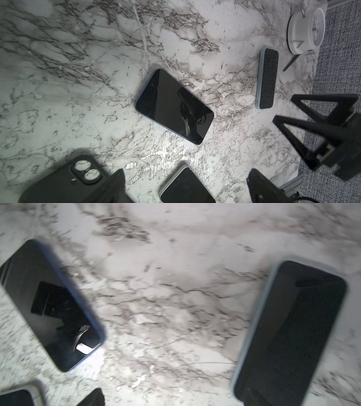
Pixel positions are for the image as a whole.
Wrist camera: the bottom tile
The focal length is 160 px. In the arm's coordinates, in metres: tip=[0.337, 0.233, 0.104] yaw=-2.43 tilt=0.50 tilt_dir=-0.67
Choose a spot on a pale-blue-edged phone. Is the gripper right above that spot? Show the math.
Pale-blue-edged phone: at (292, 338)
Going straight down, the gripper lands at: (181, 356)
Offset right in the picture ≈ 0.114 m
Offset up in the picture ≈ 0.022 m
Picture right, in the arm's axes = (cos(yaw), sin(yaw)) = (cos(-2.43), sin(-2.43)) = (-0.757, -0.653)
Picture up, in the arm's axes = (-sin(yaw), cos(yaw)) = (0.653, -0.757)
Move = offset right × picture right + offset up × picture up = 0.114 × (-0.757, -0.653) + 0.022 × (0.653, -0.757) = (-0.072, -0.091) m
New position = tip + move = (0.337, 0.233) + (-0.072, -0.091) = (0.265, 0.142) m
Distance to move = √((-0.072)² + (-0.091)²) = 0.116 m
Lined up (within 0.02 m)? 0.116 ≥ 0.02, so no
